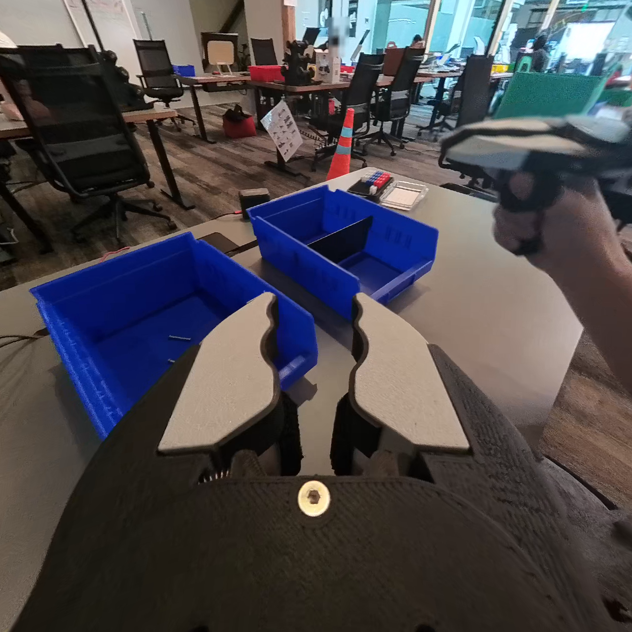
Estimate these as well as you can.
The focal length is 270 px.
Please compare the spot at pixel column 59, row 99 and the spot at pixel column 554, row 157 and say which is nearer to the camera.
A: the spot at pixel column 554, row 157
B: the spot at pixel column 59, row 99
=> A: the spot at pixel column 554, row 157
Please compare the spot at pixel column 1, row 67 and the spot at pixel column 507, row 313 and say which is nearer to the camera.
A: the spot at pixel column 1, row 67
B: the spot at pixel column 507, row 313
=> B: the spot at pixel column 507, row 313
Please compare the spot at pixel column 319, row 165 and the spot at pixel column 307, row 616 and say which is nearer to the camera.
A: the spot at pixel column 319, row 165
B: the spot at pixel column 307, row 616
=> B: the spot at pixel column 307, row 616
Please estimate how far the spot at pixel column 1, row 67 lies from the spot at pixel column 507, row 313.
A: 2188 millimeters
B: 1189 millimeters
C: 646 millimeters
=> A: 2188 millimeters
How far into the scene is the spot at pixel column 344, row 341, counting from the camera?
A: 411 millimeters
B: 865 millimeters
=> A: 411 millimeters
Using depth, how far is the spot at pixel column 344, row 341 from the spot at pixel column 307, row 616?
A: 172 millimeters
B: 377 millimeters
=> B: 377 millimeters
